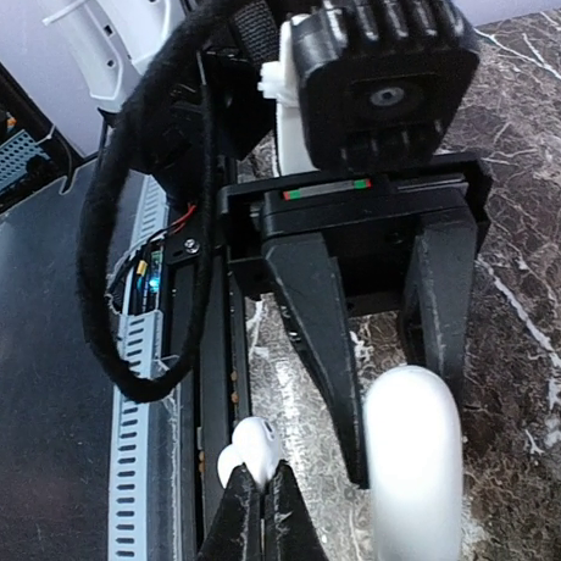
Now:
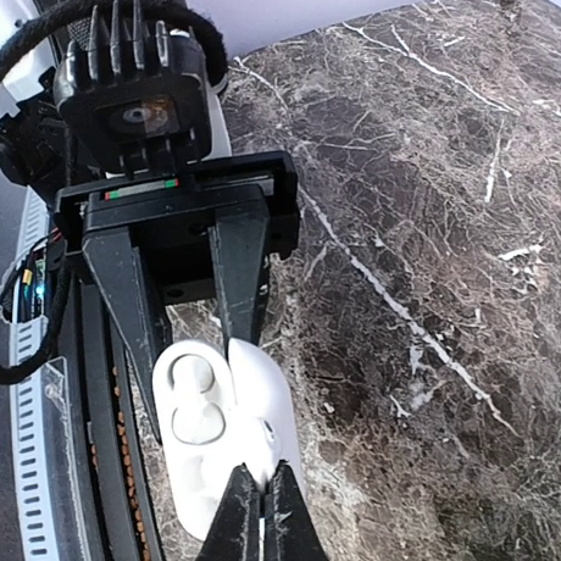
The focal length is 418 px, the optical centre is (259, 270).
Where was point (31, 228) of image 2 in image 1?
[147, 218]
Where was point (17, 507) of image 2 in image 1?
[108, 506]
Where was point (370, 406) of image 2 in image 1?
[504, 440]
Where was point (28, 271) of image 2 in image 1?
[143, 262]
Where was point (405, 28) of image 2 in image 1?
[537, 37]
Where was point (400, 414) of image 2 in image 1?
[533, 450]
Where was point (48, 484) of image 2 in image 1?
[146, 486]
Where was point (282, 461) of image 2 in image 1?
on the gripper
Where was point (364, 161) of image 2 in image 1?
[506, 176]
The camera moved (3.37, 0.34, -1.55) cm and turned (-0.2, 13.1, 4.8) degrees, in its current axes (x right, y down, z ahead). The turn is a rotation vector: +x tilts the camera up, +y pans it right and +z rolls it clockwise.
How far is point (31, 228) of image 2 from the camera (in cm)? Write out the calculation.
Same point in image 1: (147, 218)
Lens distortion: too large to triangulate
Depth ~ 43.8 cm
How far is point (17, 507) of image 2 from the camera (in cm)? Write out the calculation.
Same point in image 1: (108, 506)
Lens distortion: too large to triangulate
Depth ~ 26.4 cm
